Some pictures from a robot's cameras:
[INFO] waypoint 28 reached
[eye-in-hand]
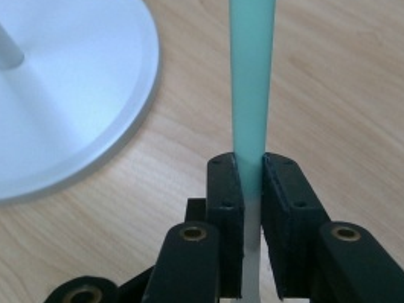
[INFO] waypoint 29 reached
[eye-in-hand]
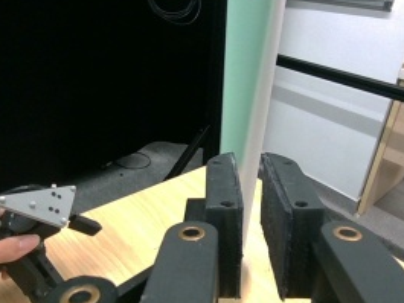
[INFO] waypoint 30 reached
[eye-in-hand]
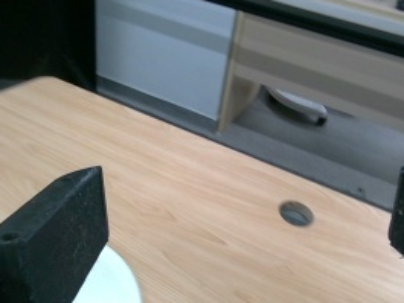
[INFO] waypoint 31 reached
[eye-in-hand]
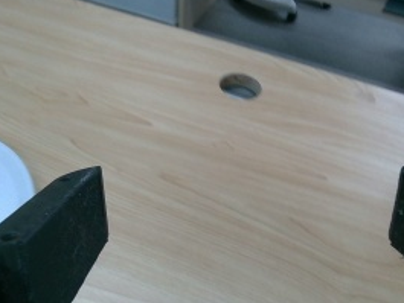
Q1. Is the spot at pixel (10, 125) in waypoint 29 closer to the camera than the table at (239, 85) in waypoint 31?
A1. no

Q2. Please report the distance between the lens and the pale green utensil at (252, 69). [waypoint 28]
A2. roughly 8.3 cm

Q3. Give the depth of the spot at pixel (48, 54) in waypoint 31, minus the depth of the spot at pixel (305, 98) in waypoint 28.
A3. 15.8 cm

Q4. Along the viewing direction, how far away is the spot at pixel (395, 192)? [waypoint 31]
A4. roughly 29.7 cm

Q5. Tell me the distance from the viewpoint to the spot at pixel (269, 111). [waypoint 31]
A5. roughly 35.8 cm

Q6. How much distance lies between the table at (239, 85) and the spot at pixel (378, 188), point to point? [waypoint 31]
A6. roughly 18.7 cm

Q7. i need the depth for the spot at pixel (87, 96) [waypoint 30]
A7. roughly 63.1 cm

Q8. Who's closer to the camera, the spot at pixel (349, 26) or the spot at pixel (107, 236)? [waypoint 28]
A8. the spot at pixel (107, 236)

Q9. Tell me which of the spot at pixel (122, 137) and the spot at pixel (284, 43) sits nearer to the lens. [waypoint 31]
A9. the spot at pixel (122, 137)

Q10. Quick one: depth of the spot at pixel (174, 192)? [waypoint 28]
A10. roughly 20.9 cm

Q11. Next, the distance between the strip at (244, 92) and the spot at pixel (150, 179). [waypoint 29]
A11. roughly 168.5 cm

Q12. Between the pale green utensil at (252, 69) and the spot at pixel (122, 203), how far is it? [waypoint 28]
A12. roughly 14.9 cm

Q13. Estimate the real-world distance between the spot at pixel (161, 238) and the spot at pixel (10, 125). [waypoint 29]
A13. roughly 106.7 cm

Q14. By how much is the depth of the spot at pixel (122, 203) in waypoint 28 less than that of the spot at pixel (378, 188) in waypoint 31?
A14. 9.1 cm

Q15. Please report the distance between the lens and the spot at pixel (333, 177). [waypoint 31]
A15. roughly 30.3 cm

